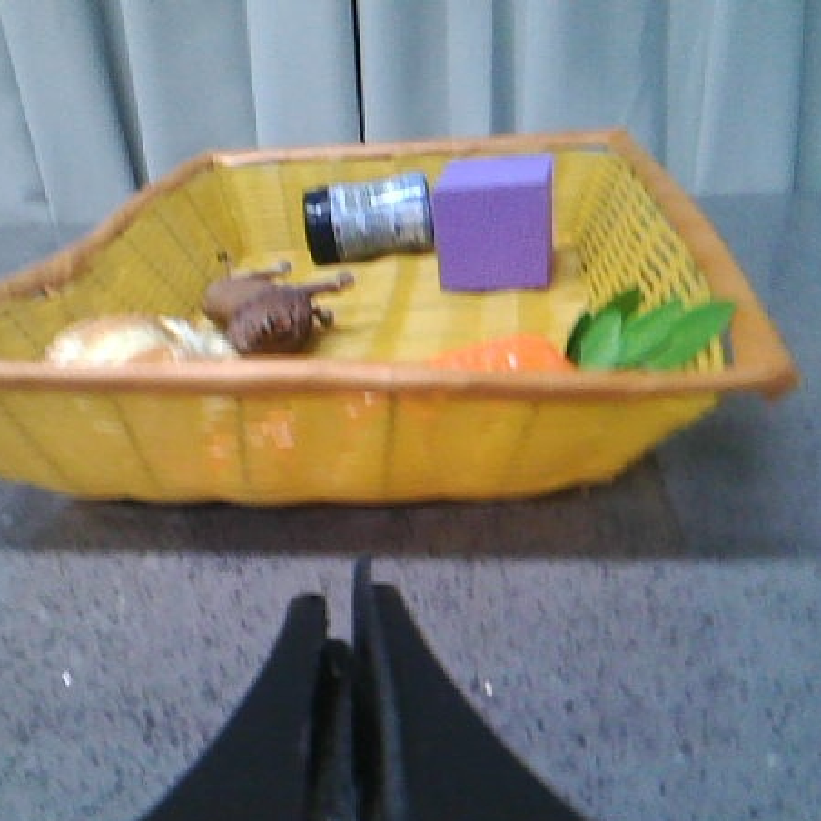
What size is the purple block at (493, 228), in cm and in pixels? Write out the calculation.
Real size ≈ 7.4 cm
Endpoints: (493, 158), (493, 287)
Size in pixels = 287 - 158 = 129 px
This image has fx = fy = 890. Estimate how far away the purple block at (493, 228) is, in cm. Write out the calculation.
Distance = focal length · real size / size in pixels = 890 · 7.4 / 129 = 51.1 cm
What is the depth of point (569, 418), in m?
0.256
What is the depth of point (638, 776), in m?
0.206
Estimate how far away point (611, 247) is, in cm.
46.3
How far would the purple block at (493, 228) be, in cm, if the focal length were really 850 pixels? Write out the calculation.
Distance = focal length · real size / size in pixels = 850 · 7.4 / 129 = 48.8 cm
